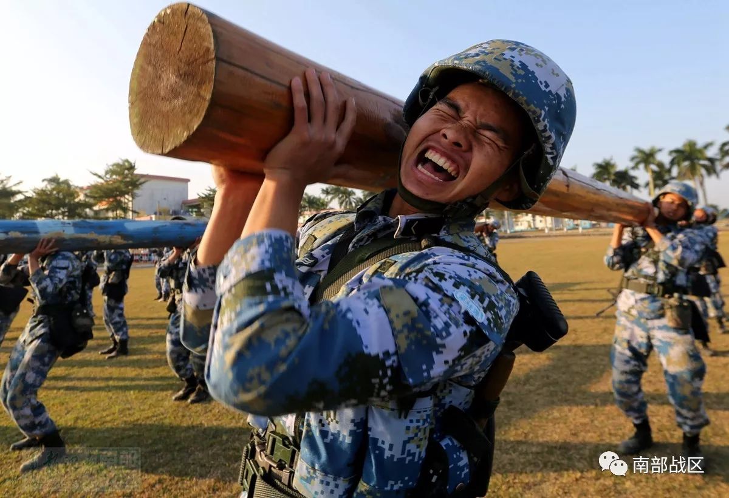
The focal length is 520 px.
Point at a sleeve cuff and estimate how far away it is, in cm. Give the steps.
Position in the image: (256, 257)
Opposite edges: (217, 277), (293, 237)
Span in the image = sqrt((293 - 217)^2 + (277 - 237)^2) = 86 px
Physical span: about 15.1 cm
Distance from the camera = focal length * physical span / span in the image = 520 * 15.1 / 86 = 91.3 cm
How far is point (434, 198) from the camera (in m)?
1.127
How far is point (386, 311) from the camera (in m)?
0.894
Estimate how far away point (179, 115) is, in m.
0.960
